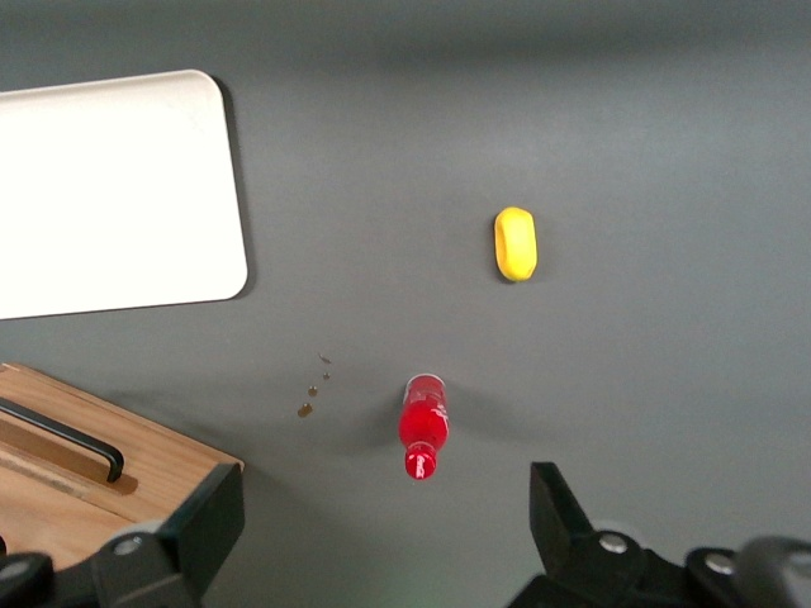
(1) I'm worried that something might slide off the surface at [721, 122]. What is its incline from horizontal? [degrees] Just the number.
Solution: 0
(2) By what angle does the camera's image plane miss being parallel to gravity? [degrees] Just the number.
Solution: 80
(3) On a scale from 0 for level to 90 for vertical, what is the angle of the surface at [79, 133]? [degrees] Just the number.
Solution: 0
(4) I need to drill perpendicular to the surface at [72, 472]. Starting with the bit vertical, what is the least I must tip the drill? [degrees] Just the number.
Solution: 89
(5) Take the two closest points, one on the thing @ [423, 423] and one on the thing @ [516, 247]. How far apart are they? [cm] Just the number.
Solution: 14.3
